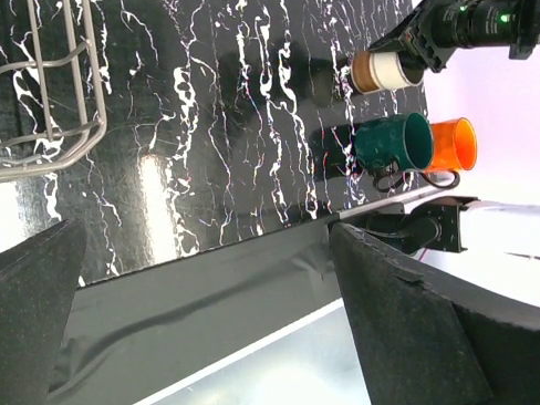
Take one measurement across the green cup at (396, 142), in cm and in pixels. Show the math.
True span ≈ 11.6 cm
Edges: (354, 146), (433, 140)
Span in the image = √((433 - 354)² + (146 - 140)²) = 79 px
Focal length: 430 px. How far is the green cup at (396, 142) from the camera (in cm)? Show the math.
Depth = focal length × true span / span in the image = 430 × 11.6 / 79 = 63.1 cm
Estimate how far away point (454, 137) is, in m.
0.70
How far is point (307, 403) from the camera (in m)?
0.55
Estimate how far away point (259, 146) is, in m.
0.54
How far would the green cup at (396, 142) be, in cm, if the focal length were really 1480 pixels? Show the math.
Depth = focal length × true span / span in the image = 1480 × 11.6 / 79 = 217.3 cm
